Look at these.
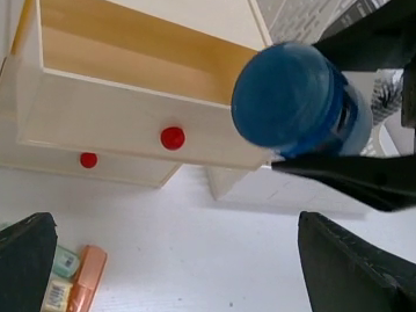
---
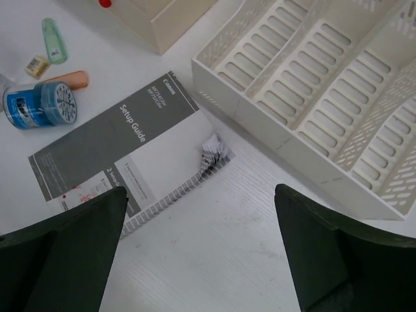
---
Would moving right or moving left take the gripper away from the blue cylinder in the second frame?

right

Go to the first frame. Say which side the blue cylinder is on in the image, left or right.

right

